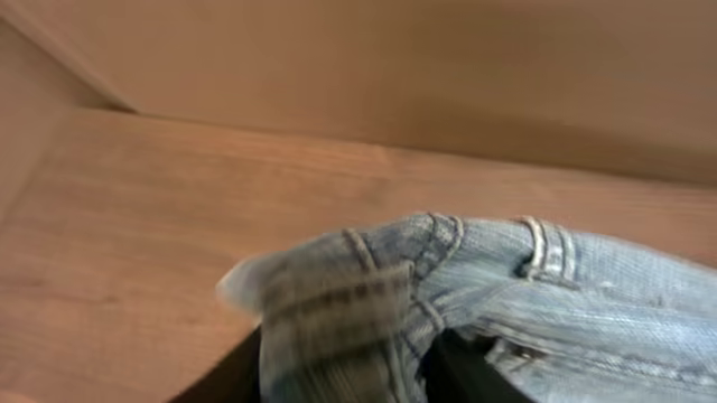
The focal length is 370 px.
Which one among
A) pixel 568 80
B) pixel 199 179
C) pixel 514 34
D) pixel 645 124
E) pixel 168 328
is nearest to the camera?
pixel 514 34

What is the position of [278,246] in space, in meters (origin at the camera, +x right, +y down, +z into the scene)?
(-0.097, 0.052, 0.431)

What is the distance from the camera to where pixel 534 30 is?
270 mm

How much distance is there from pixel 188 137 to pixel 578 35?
1.544 ft

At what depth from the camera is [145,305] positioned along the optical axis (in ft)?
1.389

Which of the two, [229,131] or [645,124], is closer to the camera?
[645,124]

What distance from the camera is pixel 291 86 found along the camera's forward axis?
0.397 meters

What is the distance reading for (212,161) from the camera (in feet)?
1.602

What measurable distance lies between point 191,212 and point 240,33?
235 millimetres

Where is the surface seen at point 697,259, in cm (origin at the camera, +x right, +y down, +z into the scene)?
(34.4, 5.8, 36.7)

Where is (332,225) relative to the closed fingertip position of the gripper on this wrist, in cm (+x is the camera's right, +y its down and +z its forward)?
(-3.2, -0.7, 33.7)

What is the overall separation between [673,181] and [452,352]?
1.526 feet

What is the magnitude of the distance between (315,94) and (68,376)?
41.8 cm

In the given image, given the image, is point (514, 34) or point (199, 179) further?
point (199, 179)

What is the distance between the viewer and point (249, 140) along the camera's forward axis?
0.494 m

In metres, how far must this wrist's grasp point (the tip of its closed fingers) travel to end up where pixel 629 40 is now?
0.296

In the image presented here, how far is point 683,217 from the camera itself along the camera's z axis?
0.385 m

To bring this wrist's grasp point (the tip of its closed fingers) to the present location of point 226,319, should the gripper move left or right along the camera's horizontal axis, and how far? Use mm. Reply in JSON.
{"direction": "left", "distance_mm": 148}

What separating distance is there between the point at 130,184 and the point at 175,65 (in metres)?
0.186

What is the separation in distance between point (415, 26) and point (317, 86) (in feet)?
0.437

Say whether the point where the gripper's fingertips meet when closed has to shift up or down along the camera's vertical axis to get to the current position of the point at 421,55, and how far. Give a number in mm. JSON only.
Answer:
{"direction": "up", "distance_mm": 162}

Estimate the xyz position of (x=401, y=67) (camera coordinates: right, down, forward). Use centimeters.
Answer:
(3.8, -12.4, 33.5)

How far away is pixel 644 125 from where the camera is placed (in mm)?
334

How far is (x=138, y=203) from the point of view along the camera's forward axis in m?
0.478

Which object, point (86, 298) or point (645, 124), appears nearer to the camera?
point (645, 124)

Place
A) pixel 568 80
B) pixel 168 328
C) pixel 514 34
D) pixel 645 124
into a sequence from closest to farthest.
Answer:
pixel 514 34 < pixel 568 80 < pixel 645 124 < pixel 168 328

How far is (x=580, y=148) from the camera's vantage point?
38.3cm
